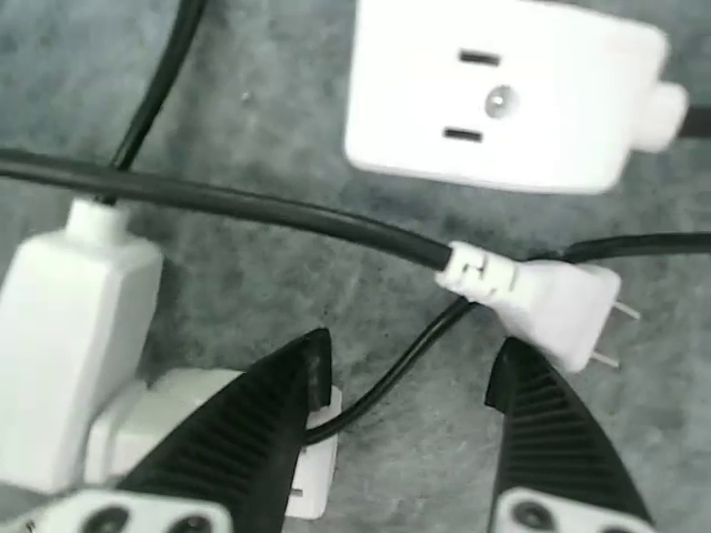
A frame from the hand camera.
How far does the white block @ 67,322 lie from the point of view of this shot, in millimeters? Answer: 91 mm.
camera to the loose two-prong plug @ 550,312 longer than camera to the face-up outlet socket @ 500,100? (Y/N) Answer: Y
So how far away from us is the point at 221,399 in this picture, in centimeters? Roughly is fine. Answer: About 10 cm.
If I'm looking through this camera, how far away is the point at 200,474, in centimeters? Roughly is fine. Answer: The camera is 8 cm from the point at 200,474.
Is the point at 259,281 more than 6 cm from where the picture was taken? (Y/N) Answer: Y
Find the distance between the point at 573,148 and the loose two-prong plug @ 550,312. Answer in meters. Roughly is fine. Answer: Around 0.04 m, point to point.
